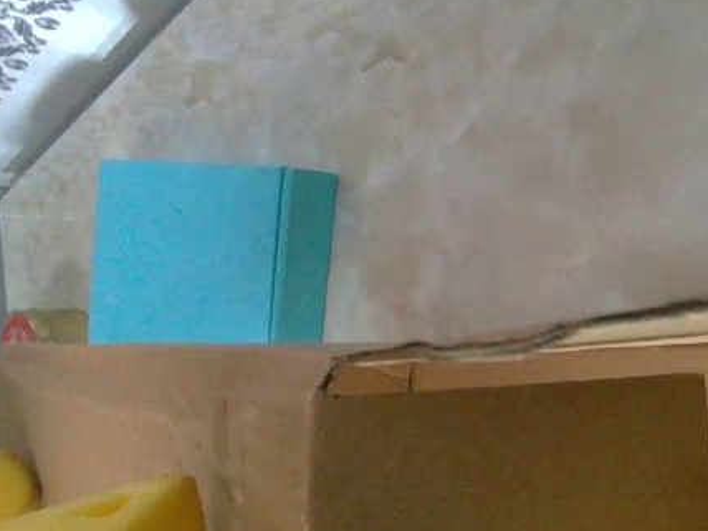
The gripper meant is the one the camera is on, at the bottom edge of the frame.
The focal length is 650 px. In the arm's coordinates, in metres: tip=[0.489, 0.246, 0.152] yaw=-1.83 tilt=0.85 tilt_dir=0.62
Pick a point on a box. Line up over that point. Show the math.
Box: at (513, 520)
Where the gripper would land: (451, 507)
Error right in the picture ~ 0.017 m
Error up in the picture ~ 0.003 m
Picture right, in the arm's axes = (cos(yaw), sin(yaw)) = (cos(-1.83), sin(-1.83)) = (-0.256, -0.967)
Picture up, in the arm's axes = (-sin(yaw), cos(yaw)) = (0.967, -0.256)
Move = error right * picture right + error up * picture up = 0.017 * (-0.256, -0.967) + 0.003 * (0.967, -0.256) = (-0.001, -0.017) m
New position = tip + move = (0.489, 0.246) + (-0.001, -0.017) = (0.488, 0.229) m
Distance to move = sqrt((-0.001)**2 + (-0.017)**2) = 0.017 m
Lined up already (within 0.02 m)? 0.017 < 0.02, so yes
